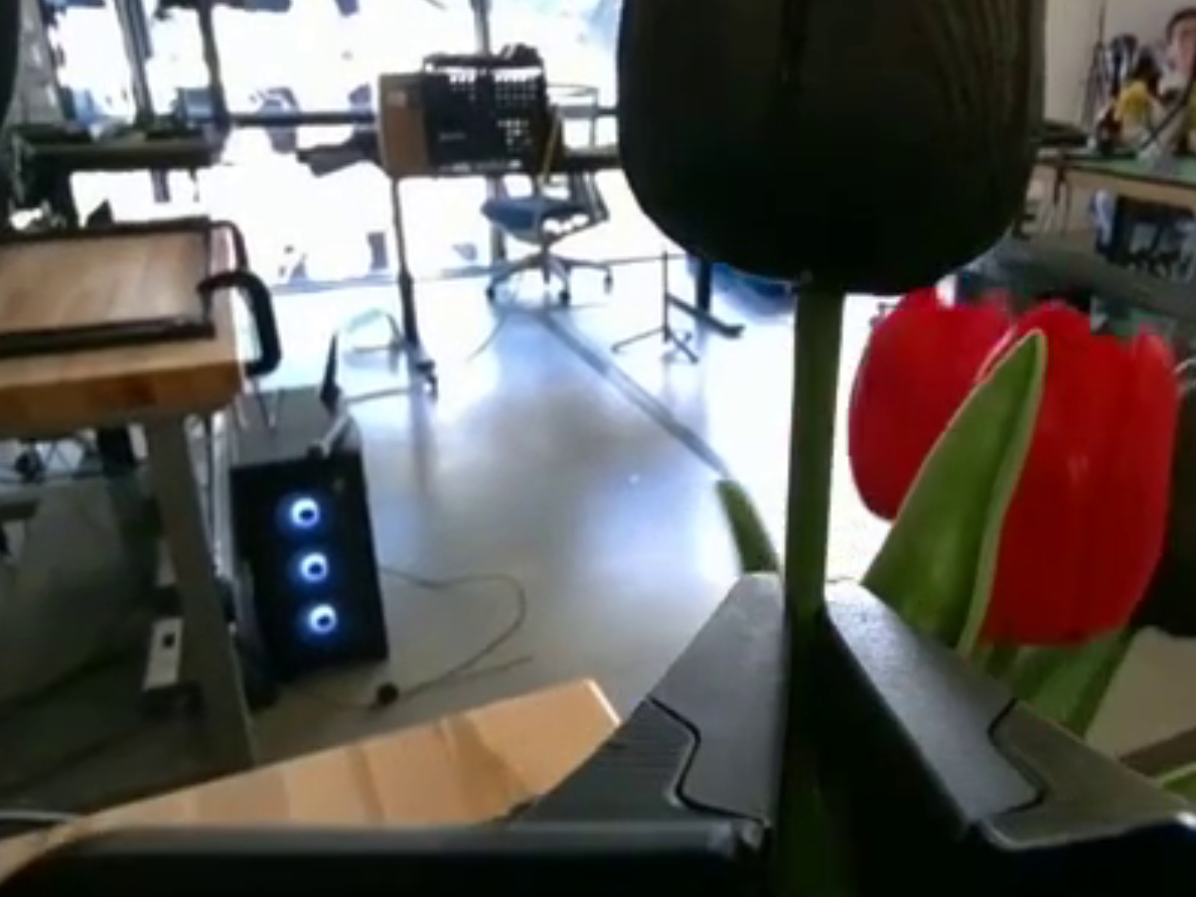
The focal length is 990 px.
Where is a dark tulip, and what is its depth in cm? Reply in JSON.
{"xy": [826, 92], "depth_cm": 7.2}
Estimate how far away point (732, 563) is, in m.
2.386
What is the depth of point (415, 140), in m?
3.398
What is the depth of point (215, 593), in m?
1.334
